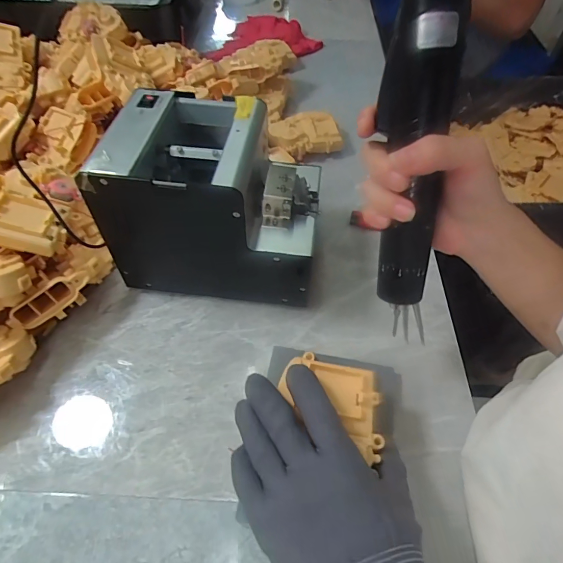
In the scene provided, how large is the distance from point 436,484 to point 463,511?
0.024 meters

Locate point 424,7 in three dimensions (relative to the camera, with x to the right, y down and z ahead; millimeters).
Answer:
(77, -148, 211)

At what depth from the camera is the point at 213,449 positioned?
0.310 metres

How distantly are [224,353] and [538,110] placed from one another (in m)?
0.894

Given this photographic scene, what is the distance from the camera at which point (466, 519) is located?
0.281 meters

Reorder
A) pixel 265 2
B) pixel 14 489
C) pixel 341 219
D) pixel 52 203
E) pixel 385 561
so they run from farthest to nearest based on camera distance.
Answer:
pixel 265 2, pixel 341 219, pixel 52 203, pixel 14 489, pixel 385 561

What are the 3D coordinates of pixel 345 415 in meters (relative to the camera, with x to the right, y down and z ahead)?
(0.044, 0.092, 0.268)

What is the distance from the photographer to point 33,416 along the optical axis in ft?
1.064

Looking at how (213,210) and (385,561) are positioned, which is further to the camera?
(213,210)

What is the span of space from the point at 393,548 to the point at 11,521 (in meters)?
0.264

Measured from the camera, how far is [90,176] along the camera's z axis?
11.17 inches

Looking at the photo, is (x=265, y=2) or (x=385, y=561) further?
(x=265, y=2)

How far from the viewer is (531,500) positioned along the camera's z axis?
220mm

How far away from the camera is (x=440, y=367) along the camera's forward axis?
35.2 centimetres

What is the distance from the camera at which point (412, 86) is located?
0.226m

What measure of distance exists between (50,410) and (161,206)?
0.196 meters

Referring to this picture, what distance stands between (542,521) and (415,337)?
0.578ft

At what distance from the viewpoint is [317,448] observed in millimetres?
232

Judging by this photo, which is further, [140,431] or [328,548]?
[140,431]

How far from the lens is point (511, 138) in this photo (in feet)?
2.715

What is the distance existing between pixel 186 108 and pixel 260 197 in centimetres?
10.4

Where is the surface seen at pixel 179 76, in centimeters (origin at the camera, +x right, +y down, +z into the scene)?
(-14.1, -28.5, 54.1)

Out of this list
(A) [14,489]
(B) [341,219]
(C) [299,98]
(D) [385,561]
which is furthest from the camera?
(C) [299,98]
